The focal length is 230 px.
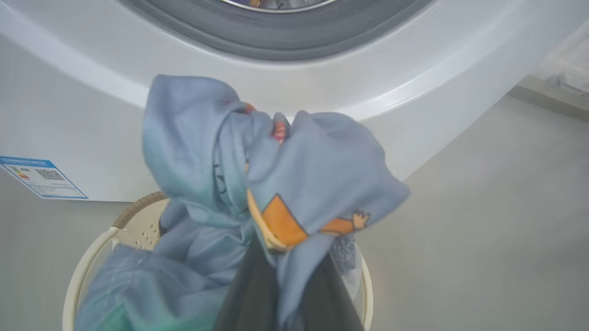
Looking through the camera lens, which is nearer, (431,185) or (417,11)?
(417,11)

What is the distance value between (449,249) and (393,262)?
0.504ft

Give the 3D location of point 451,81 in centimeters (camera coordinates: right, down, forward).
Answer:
(15.7, -8.0, 21.9)

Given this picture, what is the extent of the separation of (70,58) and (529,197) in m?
1.050

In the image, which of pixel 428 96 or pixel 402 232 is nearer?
pixel 428 96

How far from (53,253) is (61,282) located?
0.049 metres

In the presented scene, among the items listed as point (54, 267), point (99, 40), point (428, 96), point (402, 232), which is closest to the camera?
point (99, 40)

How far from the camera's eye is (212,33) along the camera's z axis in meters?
0.200

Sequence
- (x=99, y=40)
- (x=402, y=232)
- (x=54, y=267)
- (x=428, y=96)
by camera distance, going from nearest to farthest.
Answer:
1. (x=99, y=40)
2. (x=428, y=96)
3. (x=54, y=267)
4. (x=402, y=232)

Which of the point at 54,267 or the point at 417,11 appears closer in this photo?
the point at 417,11

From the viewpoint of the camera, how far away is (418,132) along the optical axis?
0.273m

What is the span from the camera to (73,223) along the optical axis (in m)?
0.343

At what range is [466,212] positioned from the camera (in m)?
0.554

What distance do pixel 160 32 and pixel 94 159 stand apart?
0.191 metres

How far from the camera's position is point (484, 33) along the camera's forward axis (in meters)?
0.192

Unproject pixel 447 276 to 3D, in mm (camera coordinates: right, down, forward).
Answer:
(307, 234, 438)

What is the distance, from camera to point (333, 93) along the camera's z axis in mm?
238

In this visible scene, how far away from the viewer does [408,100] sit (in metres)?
0.242

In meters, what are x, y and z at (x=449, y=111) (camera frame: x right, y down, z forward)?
(0.174, -0.055, 0.247)

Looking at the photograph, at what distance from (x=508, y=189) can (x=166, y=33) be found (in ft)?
2.976

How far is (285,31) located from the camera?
0.228 meters

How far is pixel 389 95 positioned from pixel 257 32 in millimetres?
154

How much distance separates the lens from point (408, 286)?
40.9cm
